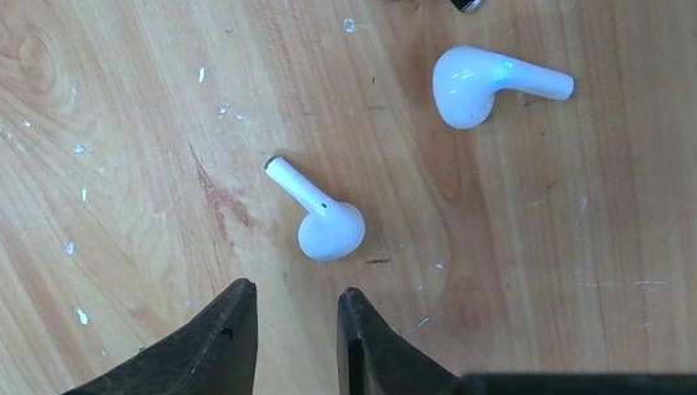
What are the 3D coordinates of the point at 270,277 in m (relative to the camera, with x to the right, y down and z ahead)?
(-0.024, 0.024, 0.169)

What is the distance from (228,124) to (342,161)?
32 mm

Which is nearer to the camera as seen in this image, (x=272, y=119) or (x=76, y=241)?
(x=272, y=119)

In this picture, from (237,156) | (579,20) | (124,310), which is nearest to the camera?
(579,20)

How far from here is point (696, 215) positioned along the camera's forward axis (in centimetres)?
14.6

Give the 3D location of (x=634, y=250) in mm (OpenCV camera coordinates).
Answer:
(75, 14, 152)

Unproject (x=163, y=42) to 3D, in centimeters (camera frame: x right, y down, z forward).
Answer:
(-4.8, -4.0, 14.5)

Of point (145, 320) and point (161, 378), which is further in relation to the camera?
point (145, 320)

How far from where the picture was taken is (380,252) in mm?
161

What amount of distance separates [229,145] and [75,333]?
0.09 m

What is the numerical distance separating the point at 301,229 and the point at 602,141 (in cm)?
7.9

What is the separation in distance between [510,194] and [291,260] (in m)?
0.06

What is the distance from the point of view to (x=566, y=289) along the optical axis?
15.9cm

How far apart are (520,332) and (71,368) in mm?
155

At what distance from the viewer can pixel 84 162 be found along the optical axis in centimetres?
16.1

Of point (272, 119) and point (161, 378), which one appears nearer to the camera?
point (161, 378)

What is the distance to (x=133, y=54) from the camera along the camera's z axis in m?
0.15

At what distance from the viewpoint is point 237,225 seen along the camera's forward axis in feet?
0.54

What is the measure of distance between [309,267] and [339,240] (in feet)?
0.07

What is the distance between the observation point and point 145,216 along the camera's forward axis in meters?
0.17

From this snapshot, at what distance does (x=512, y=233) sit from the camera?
0.505 ft

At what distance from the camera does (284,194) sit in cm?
15.8

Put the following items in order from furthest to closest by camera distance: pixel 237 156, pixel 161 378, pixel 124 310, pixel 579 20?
pixel 124 310, pixel 237 156, pixel 579 20, pixel 161 378
